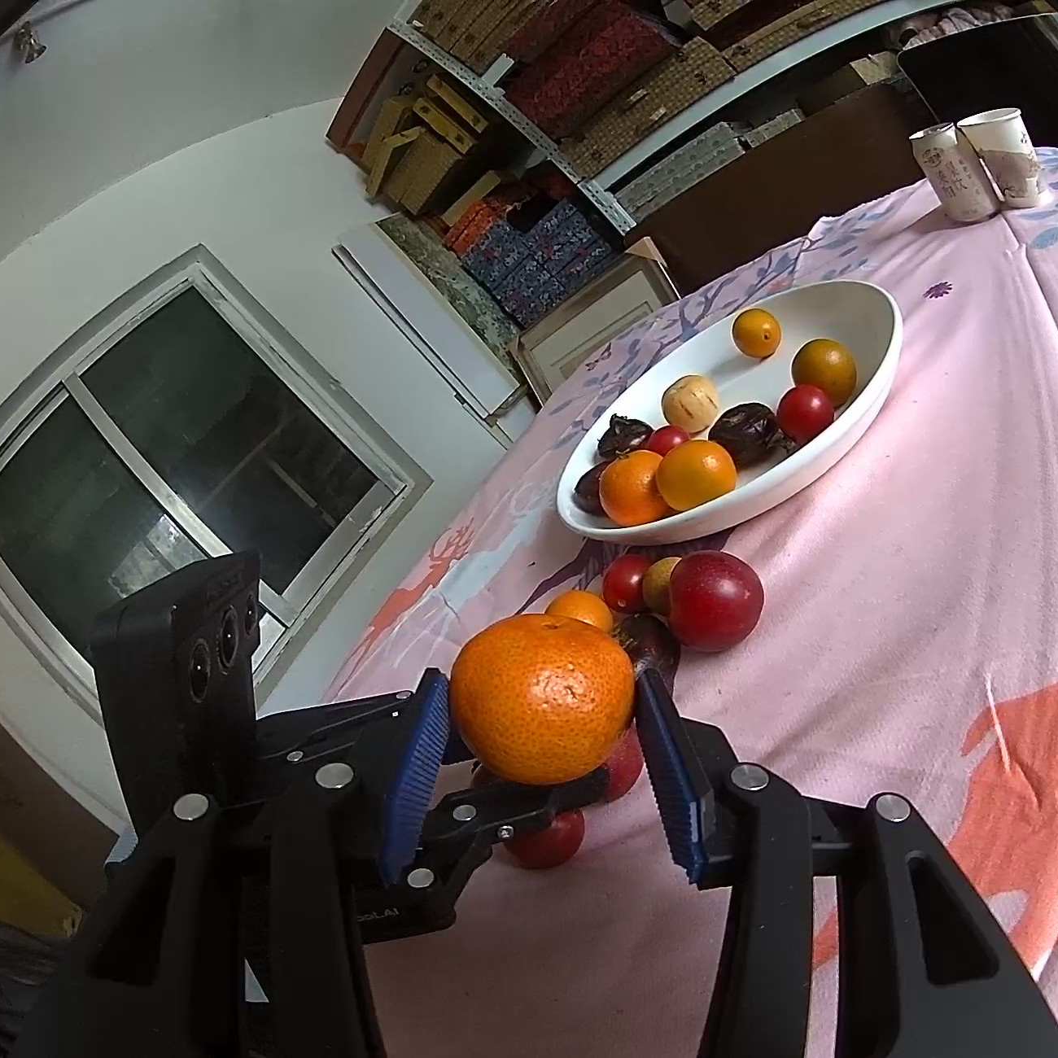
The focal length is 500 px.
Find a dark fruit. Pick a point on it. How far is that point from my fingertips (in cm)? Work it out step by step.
Where the fingertips would meet: at (547, 693), depth ~ 12.9 cm
Dark fruit: at (718, 596), depth ~ 17.2 cm
Forward = object depth - fingertip depth = 17.2 - 12.9 = 4.3 cm
Right of the fingertips ~ 6.1 cm
Down from the fingertips ~ -2.1 cm
Total distance = sqrt(forward**2 + right**2 + down**2) = sqrt(4.3**2 + 6.1**2 + (-2.1)**2) = 7.8 cm
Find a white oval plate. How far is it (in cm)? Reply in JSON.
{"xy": [854, 313], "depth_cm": 24.9}
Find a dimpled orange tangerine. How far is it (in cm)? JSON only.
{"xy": [541, 688], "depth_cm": 11.5}
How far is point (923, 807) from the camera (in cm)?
8.7
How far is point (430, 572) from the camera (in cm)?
53.6
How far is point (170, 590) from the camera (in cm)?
11.0
